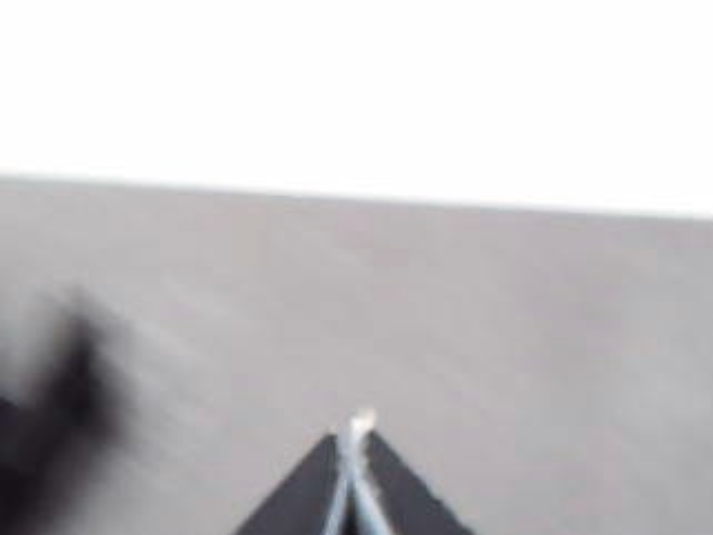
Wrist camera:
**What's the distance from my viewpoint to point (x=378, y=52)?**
About 73.1 cm.

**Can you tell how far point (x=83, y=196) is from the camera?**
About 75.1 cm.

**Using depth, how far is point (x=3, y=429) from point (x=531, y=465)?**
About 25.3 cm.

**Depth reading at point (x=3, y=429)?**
About 45.7 cm.

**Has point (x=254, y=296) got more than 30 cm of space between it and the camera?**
Yes.

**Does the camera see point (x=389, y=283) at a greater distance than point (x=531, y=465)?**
Yes.

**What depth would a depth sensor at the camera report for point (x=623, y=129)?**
About 73.8 cm.

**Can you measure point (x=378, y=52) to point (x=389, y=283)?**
About 18.4 cm.

